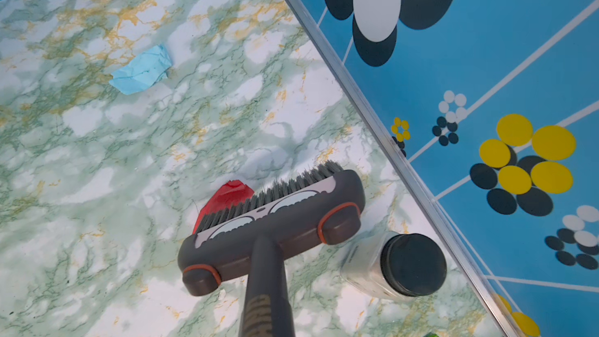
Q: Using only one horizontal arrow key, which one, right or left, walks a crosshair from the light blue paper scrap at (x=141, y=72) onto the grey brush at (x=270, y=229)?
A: right
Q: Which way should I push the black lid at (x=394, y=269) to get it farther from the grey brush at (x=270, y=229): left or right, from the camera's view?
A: right
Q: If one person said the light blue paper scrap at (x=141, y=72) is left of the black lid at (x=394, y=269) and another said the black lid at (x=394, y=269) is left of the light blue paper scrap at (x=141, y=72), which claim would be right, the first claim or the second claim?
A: the first claim
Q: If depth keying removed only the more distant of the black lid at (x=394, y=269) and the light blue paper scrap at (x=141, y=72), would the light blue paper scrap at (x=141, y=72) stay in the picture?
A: no
